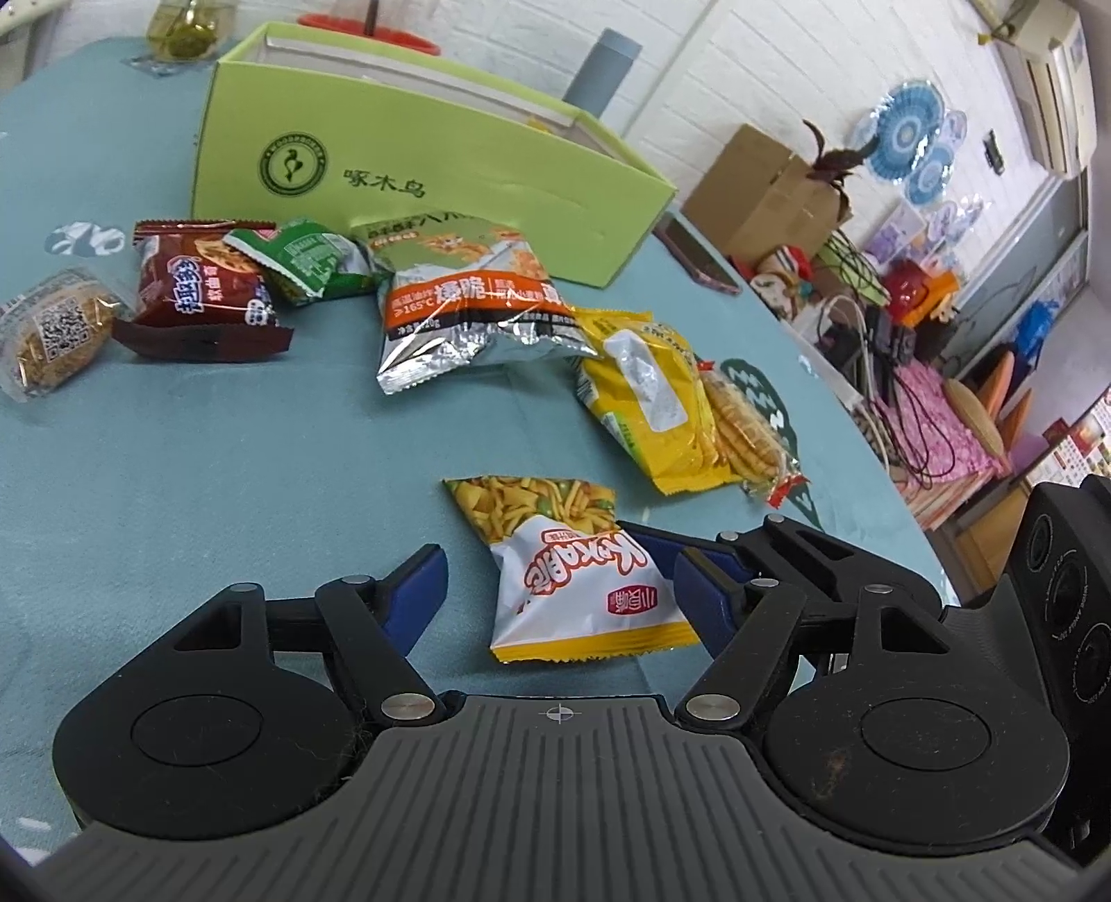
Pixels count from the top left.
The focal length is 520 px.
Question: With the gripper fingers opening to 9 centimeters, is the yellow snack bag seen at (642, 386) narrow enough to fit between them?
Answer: yes

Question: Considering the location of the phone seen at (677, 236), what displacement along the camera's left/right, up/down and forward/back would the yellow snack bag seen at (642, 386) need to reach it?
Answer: 8.7 centimeters right / 19.9 centimeters up / 29.2 centimeters forward

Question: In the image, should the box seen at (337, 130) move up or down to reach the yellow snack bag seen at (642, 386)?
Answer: down

